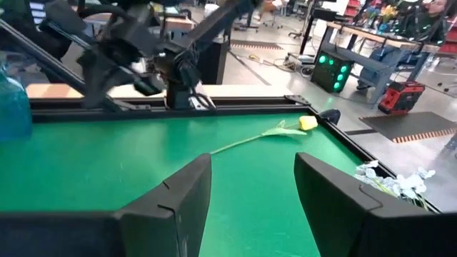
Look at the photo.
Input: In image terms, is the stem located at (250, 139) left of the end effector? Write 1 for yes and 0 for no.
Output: 0
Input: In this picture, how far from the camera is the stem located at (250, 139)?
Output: I'd say 508 millimeters.
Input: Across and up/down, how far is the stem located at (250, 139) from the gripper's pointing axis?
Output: The gripper should go 38 millimeters right and 150 millimeters down.
